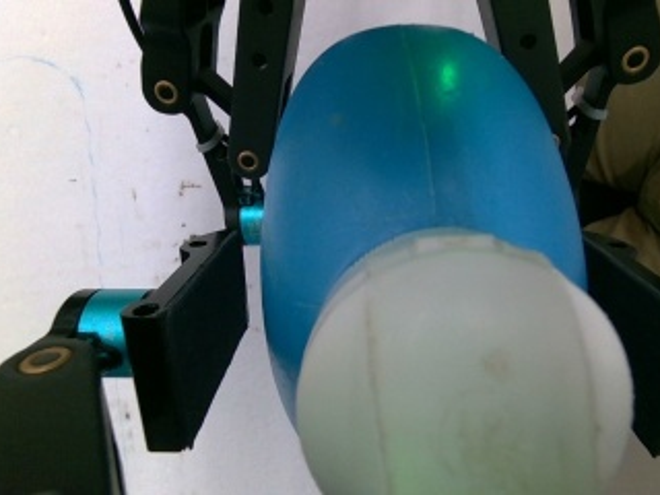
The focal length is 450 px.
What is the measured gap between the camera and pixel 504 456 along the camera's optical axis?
0.04 metres

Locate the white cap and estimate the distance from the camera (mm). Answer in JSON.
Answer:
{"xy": [460, 372], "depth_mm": 41}

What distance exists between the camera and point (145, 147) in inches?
11.24

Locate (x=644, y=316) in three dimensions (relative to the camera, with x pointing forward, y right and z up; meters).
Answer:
(0.070, 0.052, -0.011)

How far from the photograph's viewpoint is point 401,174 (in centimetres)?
6.1

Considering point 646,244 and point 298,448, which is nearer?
point 298,448

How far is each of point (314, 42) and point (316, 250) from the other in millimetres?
240

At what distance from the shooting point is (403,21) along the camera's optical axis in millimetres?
264

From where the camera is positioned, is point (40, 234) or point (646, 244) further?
point (646, 244)

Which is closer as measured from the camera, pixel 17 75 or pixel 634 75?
pixel 634 75

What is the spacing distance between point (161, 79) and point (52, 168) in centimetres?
23.0

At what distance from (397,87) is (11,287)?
0.32m

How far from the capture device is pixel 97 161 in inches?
11.38

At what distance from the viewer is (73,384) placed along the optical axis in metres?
0.06

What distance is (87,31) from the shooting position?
0.28 meters

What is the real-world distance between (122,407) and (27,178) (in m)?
0.16

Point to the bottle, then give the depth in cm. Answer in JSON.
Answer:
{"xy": [419, 155], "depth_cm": 6.1}

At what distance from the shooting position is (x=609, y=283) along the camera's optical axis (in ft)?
0.26

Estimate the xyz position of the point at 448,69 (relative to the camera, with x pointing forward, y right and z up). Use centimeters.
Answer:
(6.5, 1.8, 2.7)
